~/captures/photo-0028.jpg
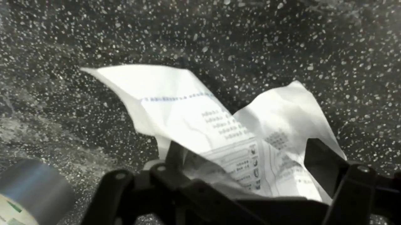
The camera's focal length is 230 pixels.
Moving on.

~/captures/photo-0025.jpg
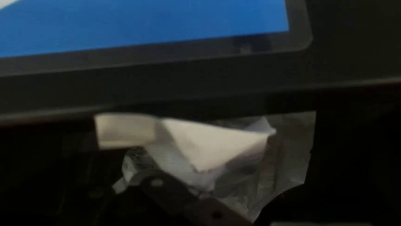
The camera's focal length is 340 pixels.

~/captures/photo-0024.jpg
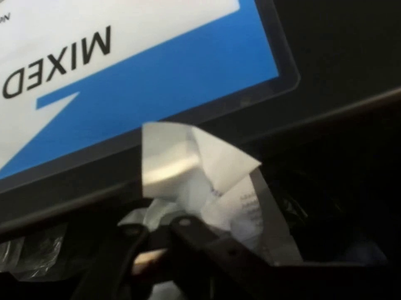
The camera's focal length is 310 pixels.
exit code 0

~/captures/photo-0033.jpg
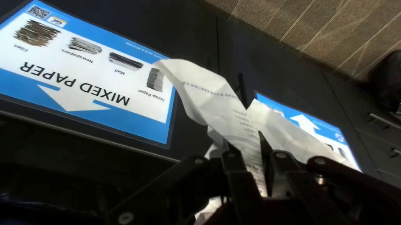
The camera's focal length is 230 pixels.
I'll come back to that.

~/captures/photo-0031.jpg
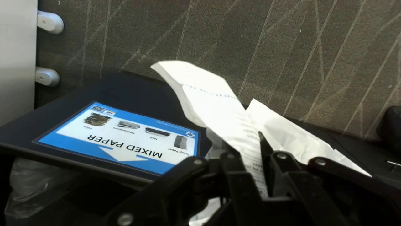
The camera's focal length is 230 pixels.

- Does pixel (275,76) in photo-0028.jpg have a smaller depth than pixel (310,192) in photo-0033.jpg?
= no
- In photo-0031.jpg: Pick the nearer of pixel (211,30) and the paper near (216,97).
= paper near (216,97)
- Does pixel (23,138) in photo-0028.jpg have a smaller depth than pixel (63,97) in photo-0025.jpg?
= no
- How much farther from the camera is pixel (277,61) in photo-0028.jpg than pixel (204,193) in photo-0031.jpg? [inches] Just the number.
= 1.2
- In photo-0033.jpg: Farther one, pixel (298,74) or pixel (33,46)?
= pixel (298,74)
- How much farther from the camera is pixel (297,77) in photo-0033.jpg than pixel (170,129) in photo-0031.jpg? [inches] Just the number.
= 5.1
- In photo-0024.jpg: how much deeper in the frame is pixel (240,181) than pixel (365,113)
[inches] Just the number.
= 0.9
